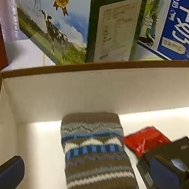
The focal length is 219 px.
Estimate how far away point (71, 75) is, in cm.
28.0
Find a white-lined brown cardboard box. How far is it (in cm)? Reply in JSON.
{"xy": [108, 92], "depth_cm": 32.0}
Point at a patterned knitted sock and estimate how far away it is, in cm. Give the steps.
Location: (96, 155)
Opposite edges: (64, 159), (125, 152)
Span in the image = √((125 - 64)² + (159 - 152)²) = 61 px
Real span ≈ 8.2 cm
Distance = focal length · real span / span in the image = 219 · 8.2 / 61 = 29.4 cm
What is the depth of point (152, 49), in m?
0.488
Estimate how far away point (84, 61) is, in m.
0.348
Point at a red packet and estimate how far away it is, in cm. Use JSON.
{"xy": [145, 140], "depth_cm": 30.7}
